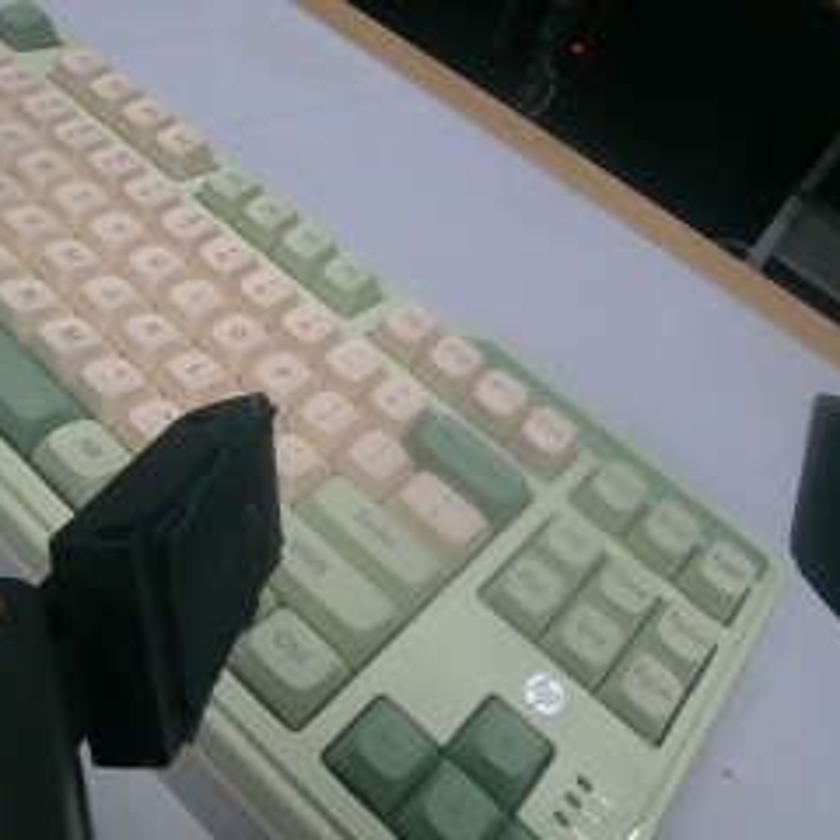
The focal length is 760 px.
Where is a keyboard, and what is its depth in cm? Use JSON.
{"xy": [50, 271], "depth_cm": 22.0}
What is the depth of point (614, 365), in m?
0.337
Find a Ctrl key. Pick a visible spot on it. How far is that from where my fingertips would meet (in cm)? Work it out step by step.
Where the fingertips would meet: pixel (538, 464), depth ≈ 11.2 cm
Ctrl key: pixel (292, 670), depth ≈ 16.3 cm
Forward = object depth - fingertip depth = 16.3 - 11.2 = 5.1 cm
Right of the fingertips ≈ -4.9 cm
Down from the fingertips ≈ 4.7 cm
Total distance = √(forward² + right² + down²) = √(5.1² + (-4.9)² + 4.7²) = 8.5 cm
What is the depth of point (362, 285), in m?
0.250
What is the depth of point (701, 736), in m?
0.191
